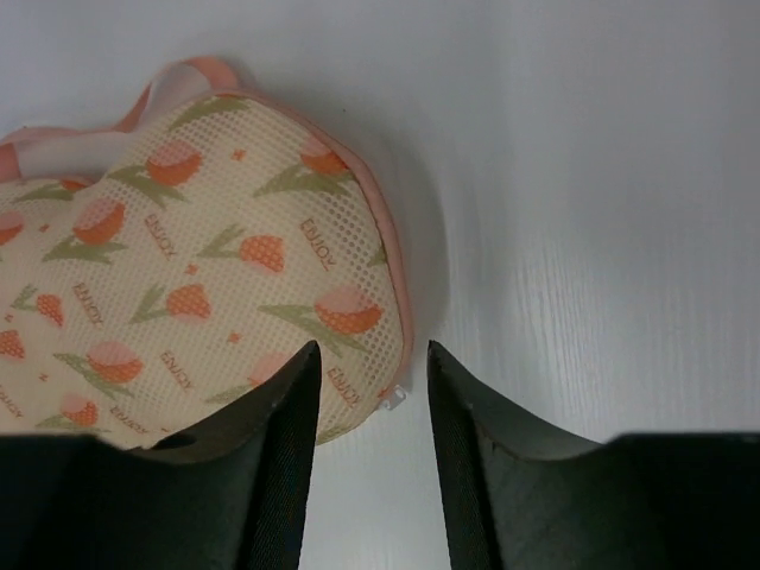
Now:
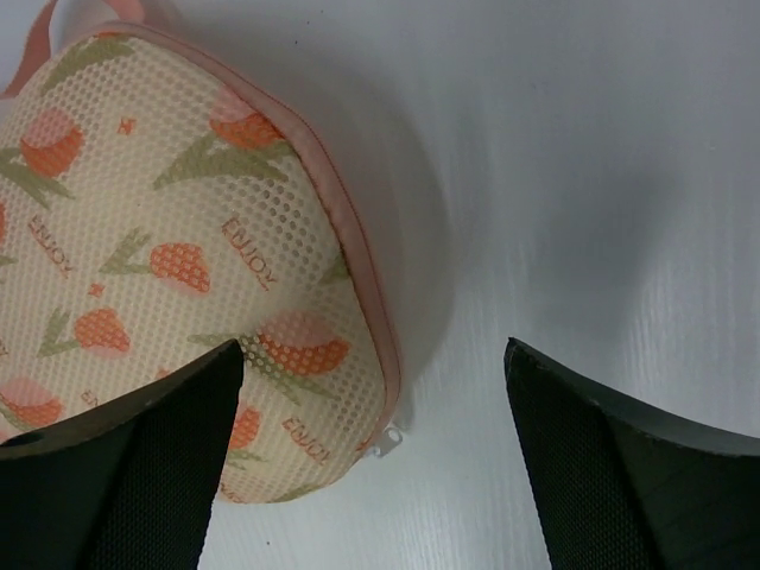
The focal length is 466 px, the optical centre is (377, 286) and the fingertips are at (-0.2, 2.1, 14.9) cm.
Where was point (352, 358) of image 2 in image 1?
[383, 320]
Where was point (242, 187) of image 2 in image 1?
[318, 198]
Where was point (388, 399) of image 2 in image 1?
[404, 354]
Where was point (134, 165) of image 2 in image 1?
[240, 181]
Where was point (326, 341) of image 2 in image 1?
[366, 307]
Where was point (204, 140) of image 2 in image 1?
[295, 167]
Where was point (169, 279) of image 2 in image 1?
[252, 262]
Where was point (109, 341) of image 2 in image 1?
[194, 310]
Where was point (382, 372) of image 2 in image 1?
[402, 332]
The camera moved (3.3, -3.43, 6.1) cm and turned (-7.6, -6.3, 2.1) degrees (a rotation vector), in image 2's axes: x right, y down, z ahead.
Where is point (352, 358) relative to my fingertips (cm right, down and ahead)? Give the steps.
Same point in image 1: (383, 320)
Lens distortion: small
Corrected for the turn = (383, 320) rotated by (7.6, 6.3, -2.1) degrees = (435, 257)
Parallax in y = 257 - 358 = -101 px
Pixels from centre = 257 - 286 = -29 px
Depth = (focal length * move down - pixels from centre * move ahead) / parallax = (466 * (-3.43) - (-29) * 6.1) / (-101) = (-1598.38 - (-176.9)) / (-101) = -1421.48 / (-101) = 14.1 cm
Right of the camera = (x - centre x) * depth / focal length = (352 - 377) * 14.1 / 466 = -0.8 cm
Down from the camera = (y - centre y) * depth / focal length = (358 - 286) * 14.1 / 466 = 2.2 cm
From the fingertips = (right, down, depth) - fingertips = (-0.8, 2.2, 14.1) - (-0.2, 2.1, 14.9) = (-0.6, 0.1, -0.8) cm
Between the fingers? yes
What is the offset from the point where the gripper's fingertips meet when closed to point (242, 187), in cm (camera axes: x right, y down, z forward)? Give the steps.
Same point in image 1: (318, 198)
Lens distortion: small
Corrected for the turn = (318, 198) rotated by (7.6, 6.3, -2.1) degrees = (364, 134)
Parallax in x = 364 - 242 = 122 px
Pixels from centre = 364 - 377 = -13 px
Depth = (focal length * move right - pixels from centre * move ahead) / parallax = (466 * 3.3 - (-13) * 6.1) / 122 = (1537.8 - (-79.3)) / 122 = 1617.1 / 122 = 13.3 cm
Right of the camera = (x - centre x) * depth / focal length = (242 - 377) * 13.3 / 466 = -3.9 cm
Down from the camera = (y - centre y) * depth / focal length = (187 - 286) * 13.3 / 466 = -2.8 cm
From the fingertips = (right, down, depth) - fingertips = (-3.9, -2.8, 13.3) - (-0.2, 2.1, 14.9) = (-3.7, -4.9, -1.6) cm
Between the fingers? no
